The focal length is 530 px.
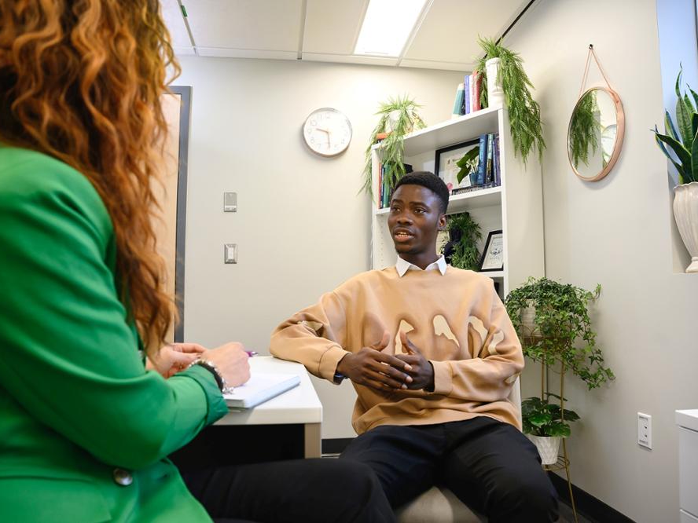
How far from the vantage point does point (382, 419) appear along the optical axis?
1.56m

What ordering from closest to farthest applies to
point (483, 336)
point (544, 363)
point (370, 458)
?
1. point (370, 458)
2. point (483, 336)
3. point (544, 363)

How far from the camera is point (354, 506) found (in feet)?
2.65

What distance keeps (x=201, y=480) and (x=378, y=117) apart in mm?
3087

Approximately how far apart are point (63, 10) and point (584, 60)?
2.41 m

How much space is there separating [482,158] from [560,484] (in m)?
1.70

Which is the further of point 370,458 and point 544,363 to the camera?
point 544,363

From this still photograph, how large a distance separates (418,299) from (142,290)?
120cm

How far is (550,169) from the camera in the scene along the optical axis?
273 centimetres

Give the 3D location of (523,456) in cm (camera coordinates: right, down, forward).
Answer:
(45, 50, 134)

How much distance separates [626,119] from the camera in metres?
2.14

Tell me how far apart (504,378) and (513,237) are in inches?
49.5

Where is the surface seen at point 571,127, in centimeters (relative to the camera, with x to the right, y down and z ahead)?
(106, -64, 248)

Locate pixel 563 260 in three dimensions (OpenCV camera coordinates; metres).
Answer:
(1.08, -0.01, 2.61)

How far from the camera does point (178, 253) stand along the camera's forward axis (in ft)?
11.1

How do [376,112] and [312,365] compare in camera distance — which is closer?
[312,365]

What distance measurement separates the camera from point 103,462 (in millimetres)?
611

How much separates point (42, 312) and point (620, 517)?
7.74ft

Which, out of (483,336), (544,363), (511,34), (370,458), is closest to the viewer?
(370,458)

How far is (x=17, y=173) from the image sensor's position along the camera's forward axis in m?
0.53

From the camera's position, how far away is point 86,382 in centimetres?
54

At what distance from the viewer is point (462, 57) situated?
11.4ft

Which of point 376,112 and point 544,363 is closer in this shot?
point 544,363
